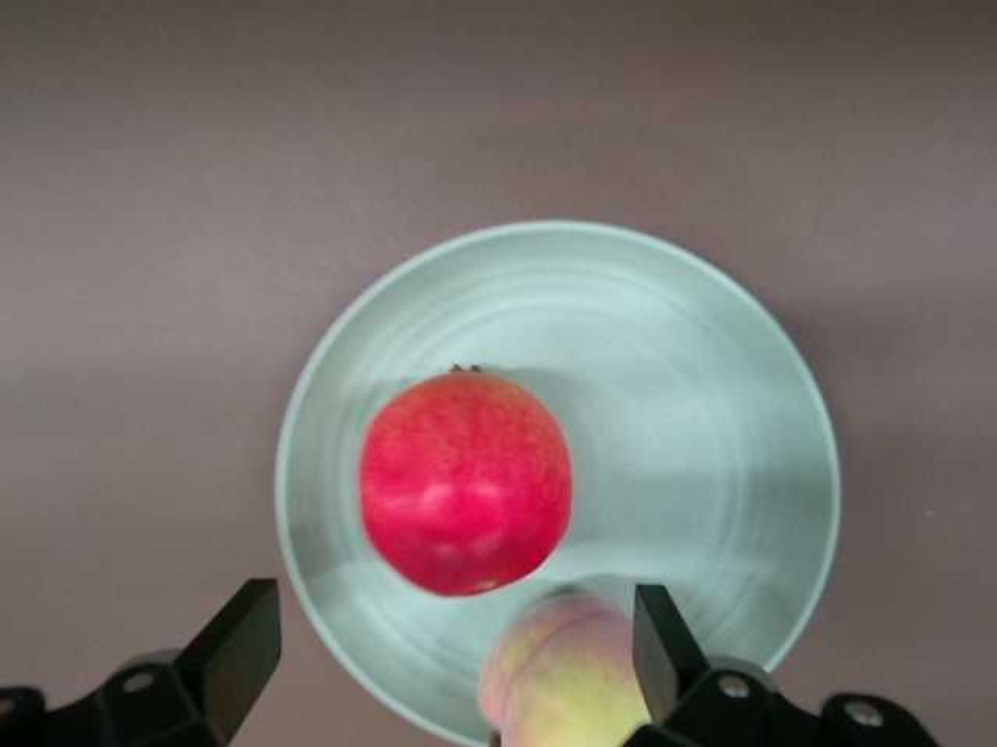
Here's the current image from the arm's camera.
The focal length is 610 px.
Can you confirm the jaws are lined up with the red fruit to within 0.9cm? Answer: nope
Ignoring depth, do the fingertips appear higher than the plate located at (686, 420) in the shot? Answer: nope
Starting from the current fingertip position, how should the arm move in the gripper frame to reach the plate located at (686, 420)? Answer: 9.2cm to the right; 2.8cm up; 10.2cm forward
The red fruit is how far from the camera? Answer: 20.0cm
